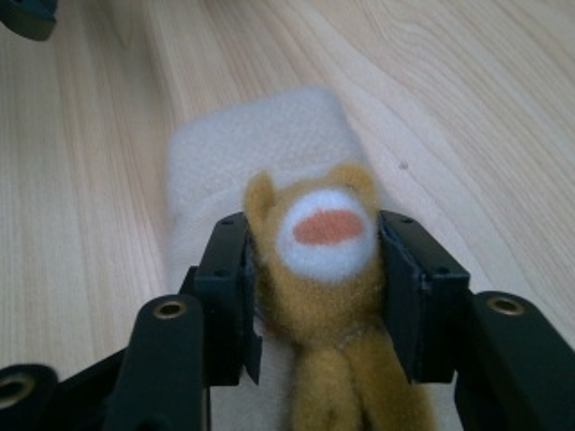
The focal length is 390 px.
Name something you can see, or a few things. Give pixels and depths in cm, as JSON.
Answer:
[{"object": "small stuffed toy", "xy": [329, 270], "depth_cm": 8.4}, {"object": "cloth", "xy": [259, 153], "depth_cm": 16.4}]

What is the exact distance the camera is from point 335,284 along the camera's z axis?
84 mm

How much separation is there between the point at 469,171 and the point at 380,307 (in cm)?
11.8

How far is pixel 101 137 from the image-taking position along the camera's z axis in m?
0.202

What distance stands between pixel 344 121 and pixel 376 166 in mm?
26

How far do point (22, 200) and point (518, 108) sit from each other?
9.74 inches

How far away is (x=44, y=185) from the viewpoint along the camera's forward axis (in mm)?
192

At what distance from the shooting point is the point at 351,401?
0.079 m

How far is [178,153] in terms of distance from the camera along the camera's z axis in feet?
0.566

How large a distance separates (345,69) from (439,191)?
3.31 inches

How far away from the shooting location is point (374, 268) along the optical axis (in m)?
0.087

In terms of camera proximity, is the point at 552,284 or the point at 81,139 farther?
the point at 81,139

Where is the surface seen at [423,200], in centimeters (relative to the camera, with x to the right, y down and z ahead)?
(6.0, -0.7, 17.4)

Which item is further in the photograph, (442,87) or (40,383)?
(442,87)

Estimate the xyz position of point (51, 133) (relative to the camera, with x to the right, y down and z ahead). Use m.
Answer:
(-0.126, -0.044, 0.205)

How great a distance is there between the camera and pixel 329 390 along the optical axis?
0.261 ft

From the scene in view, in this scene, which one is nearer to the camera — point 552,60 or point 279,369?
point 279,369

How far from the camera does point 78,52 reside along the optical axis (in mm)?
229
